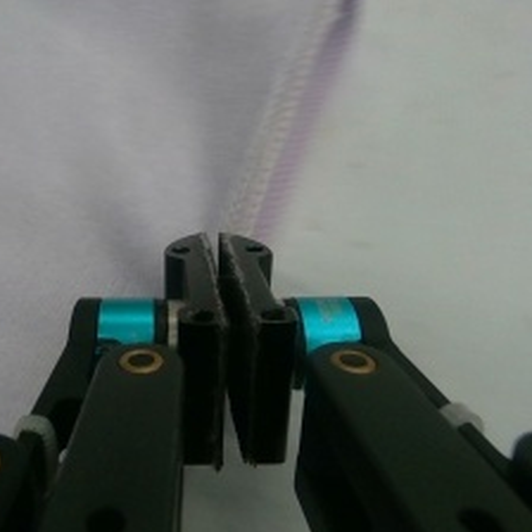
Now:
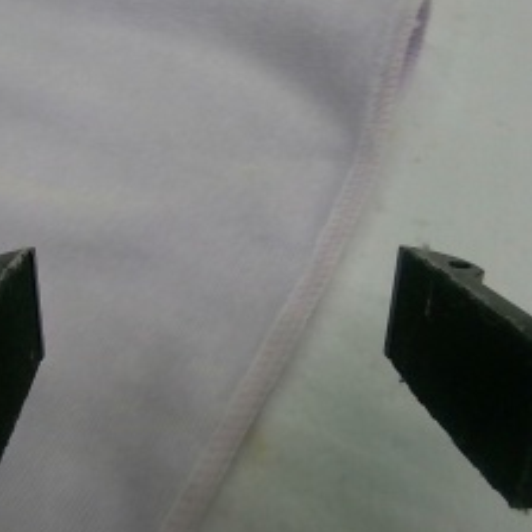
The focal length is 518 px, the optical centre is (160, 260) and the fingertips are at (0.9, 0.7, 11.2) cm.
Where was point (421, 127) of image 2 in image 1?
[360, 123]
